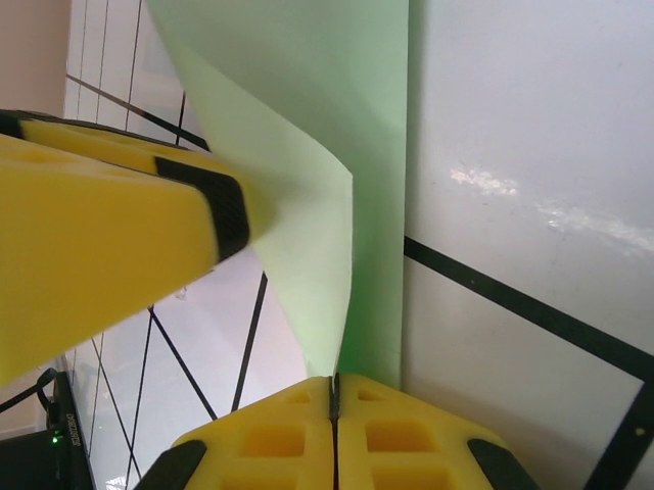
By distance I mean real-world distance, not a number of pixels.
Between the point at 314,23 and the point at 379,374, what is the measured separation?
0.087 meters

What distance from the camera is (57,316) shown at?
0.193 ft

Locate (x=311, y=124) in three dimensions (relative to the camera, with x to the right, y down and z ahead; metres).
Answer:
(-0.004, -0.032, 0.101)

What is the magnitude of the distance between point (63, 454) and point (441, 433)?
440mm

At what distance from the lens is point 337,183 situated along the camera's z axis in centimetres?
9.2

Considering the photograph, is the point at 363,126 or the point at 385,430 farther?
the point at 363,126

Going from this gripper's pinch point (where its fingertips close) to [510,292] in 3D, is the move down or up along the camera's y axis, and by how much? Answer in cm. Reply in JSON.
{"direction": "up", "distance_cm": 2.7}

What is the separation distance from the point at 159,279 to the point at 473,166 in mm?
61

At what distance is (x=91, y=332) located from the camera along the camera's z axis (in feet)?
0.205

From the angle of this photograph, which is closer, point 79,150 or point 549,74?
point 549,74

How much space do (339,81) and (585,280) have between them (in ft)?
0.221

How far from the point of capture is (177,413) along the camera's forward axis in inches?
7.66

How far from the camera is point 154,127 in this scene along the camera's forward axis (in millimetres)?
225

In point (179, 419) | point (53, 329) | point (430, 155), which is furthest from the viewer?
point (179, 419)

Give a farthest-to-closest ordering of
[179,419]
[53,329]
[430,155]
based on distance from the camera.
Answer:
[179,419]
[430,155]
[53,329]

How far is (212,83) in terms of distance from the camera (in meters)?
0.103

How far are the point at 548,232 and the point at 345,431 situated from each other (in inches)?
1.86

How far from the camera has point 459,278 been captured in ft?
0.263

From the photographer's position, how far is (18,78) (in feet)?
1.592

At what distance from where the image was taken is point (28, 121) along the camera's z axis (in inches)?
3.96

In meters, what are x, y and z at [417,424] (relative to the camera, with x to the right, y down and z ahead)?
(0.016, 0.030, 0.069)

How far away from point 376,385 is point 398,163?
0.047 meters

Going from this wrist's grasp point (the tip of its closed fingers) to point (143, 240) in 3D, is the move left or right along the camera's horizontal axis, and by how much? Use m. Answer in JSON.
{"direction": "left", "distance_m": 0.031}

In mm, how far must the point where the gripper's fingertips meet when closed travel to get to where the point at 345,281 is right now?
27

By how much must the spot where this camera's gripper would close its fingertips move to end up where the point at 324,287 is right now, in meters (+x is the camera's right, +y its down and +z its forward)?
(-0.003, -0.025, 0.007)

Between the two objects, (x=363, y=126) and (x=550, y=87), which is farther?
(x=363, y=126)

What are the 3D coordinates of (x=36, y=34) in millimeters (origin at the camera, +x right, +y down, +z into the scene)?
(-347, -258, 479)
